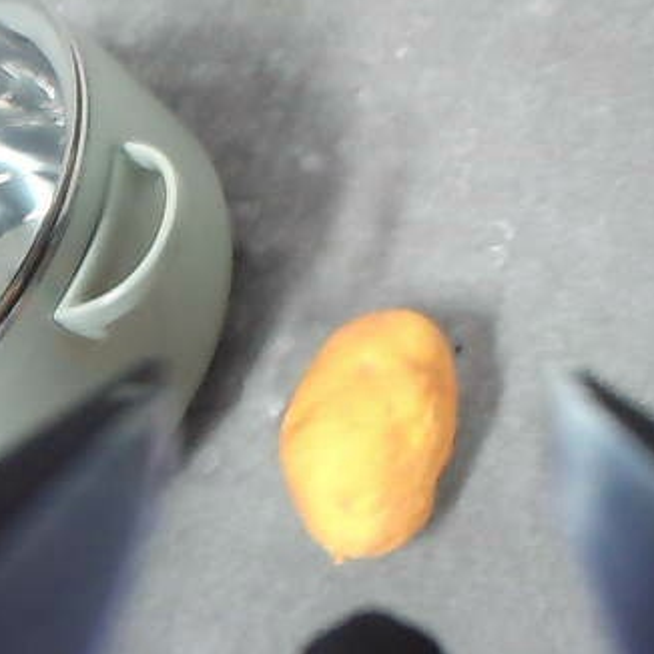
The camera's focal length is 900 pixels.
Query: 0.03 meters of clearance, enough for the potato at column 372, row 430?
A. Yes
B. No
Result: B. No
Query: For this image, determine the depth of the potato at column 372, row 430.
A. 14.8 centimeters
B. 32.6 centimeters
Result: B. 32.6 centimeters
